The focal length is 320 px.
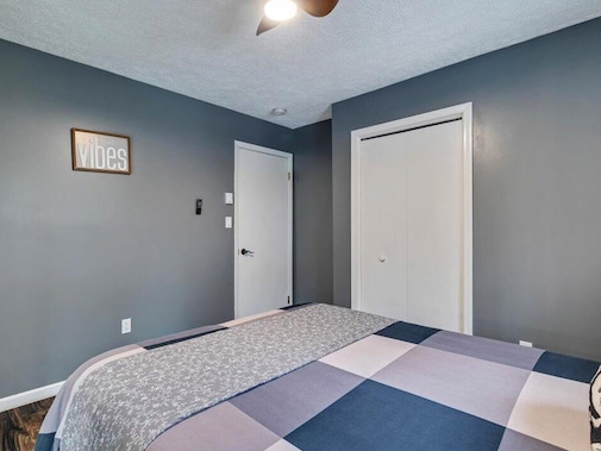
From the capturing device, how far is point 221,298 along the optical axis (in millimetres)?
3283

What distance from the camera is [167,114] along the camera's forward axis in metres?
2.86

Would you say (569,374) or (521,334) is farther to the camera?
(521,334)

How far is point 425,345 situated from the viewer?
4.88 feet

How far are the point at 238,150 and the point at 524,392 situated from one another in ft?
10.1

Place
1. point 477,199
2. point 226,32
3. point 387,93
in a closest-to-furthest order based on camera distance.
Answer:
point 226,32, point 477,199, point 387,93

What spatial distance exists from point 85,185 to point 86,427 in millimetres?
1928

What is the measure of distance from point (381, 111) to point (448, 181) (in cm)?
87

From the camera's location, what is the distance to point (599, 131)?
1.97 meters

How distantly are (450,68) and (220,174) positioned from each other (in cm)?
223

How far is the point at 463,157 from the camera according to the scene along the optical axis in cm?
246

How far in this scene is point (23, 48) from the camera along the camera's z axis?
2106mm

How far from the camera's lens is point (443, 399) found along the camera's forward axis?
1.03 metres

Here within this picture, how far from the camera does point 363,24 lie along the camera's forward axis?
6.36 feet

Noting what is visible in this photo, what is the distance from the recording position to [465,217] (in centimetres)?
243

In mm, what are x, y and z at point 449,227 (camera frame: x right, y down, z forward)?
(1165, 19, 2546)

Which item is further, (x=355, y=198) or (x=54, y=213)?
(x=355, y=198)

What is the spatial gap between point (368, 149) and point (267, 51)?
4.21ft

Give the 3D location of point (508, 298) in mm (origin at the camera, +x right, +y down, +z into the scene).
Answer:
(1448, 507, 2267)

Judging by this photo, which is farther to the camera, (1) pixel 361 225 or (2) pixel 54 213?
(1) pixel 361 225

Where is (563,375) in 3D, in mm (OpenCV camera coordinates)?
(964, 551, 1199)

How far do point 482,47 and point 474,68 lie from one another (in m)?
0.17

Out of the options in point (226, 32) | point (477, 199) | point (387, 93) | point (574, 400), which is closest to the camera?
point (574, 400)
